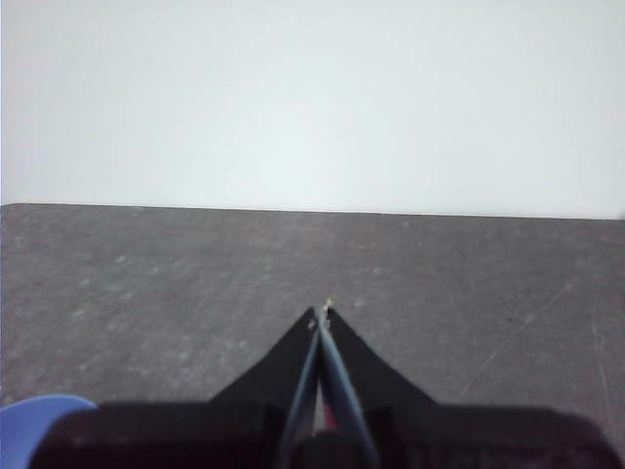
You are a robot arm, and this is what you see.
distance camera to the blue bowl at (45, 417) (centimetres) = 37.7
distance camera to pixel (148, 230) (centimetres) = 79.9
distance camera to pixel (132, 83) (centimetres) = 78.7
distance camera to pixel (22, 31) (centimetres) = 77.4
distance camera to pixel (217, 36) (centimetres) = 72.5
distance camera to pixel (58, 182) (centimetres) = 90.7
